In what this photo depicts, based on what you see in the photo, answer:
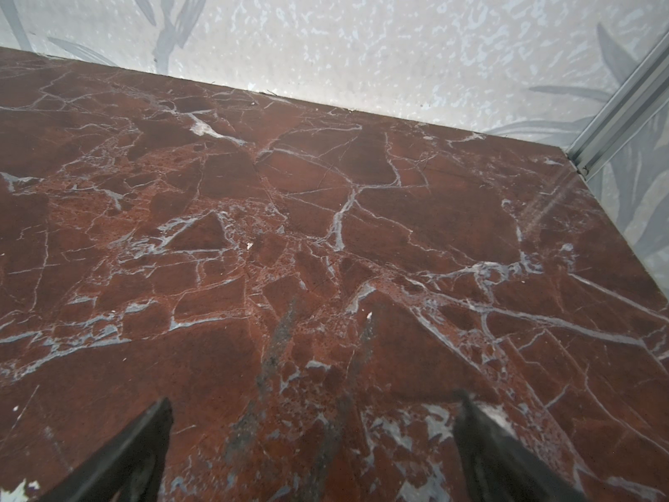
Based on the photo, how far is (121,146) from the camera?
26.1 centimetres

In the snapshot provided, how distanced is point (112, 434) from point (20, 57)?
1.577 feet

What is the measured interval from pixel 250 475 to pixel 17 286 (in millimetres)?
185

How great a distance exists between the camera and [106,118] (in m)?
0.282

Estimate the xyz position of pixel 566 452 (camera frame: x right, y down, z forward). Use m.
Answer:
(0.128, 0.105, 0.170)

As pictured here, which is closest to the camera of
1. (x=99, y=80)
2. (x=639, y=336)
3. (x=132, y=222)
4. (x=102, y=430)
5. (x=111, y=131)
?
(x=102, y=430)

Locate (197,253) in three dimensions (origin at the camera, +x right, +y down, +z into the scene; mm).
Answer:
(-103, 2, 203)

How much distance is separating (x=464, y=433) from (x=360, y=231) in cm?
17.1

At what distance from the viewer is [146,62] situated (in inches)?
15.18

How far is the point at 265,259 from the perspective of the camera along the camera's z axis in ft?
0.690

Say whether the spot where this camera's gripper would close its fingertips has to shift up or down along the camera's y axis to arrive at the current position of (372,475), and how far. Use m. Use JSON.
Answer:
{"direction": "down", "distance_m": 0.055}

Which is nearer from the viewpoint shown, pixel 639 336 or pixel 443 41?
pixel 639 336

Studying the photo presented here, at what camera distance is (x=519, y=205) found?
1.002 ft

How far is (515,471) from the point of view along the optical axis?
69mm

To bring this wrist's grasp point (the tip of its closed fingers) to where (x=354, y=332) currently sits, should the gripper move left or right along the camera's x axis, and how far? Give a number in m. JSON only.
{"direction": "right", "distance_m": 0.022}

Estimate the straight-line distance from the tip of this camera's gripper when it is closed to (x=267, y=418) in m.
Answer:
0.070

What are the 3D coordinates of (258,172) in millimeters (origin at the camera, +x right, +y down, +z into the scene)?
(-76, -71, 269)

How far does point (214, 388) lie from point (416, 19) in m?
0.412

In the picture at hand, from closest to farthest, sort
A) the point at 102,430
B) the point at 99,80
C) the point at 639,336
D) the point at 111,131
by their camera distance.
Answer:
1. the point at 102,430
2. the point at 639,336
3. the point at 111,131
4. the point at 99,80

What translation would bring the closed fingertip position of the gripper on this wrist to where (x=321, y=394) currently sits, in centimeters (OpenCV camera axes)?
(0.2, 2.6, 6.9)

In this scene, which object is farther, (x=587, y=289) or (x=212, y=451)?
(x=587, y=289)

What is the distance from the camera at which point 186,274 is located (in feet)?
0.627

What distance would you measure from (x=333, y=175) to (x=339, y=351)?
16.8 cm

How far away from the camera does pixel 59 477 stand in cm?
11.8

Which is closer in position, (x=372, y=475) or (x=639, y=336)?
(x=372, y=475)

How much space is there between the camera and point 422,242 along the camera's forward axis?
0.821ft

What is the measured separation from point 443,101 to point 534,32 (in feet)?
0.346
